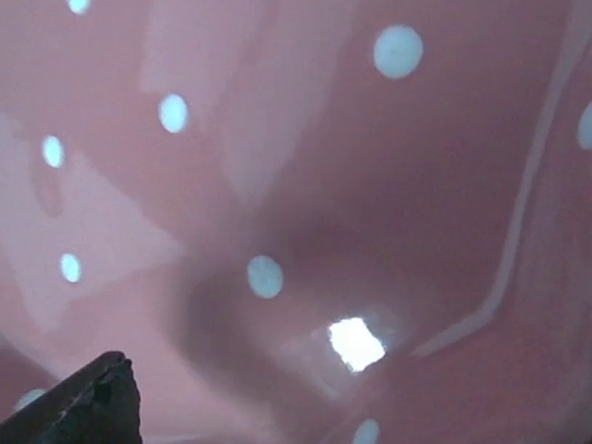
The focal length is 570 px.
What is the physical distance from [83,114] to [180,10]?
0.123 feet

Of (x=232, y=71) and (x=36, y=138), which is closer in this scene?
(x=232, y=71)

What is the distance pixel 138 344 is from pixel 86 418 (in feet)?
0.207

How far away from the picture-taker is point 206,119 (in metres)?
0.123

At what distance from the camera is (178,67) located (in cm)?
12.3

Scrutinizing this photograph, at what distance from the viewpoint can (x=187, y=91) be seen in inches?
4.87

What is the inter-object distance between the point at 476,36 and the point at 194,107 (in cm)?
6.1

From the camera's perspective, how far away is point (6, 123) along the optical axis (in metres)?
0.149

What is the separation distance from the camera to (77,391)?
0.077 m

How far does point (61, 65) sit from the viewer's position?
5.43 inches

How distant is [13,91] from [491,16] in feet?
0.391

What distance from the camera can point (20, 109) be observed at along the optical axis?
0.146 meters

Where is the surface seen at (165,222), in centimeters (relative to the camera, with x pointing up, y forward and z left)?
(0.0, 13.2, 3.0)

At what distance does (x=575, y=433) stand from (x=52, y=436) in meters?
0.061

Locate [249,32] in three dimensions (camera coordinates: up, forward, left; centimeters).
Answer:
(3.9, 11.4, 0.9)

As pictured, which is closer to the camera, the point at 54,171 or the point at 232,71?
the point at 232,71

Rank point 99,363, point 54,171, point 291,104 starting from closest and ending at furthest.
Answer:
point 99,363 < point 291,104 < point 54,171

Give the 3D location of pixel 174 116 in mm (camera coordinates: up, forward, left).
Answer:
(24, 126, 27)

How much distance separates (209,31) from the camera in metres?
0.118

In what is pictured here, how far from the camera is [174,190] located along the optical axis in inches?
5.09

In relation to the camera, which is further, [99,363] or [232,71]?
[232,71]

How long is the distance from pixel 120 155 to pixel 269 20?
50mm

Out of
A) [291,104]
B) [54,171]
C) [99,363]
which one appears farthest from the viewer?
[54,171]
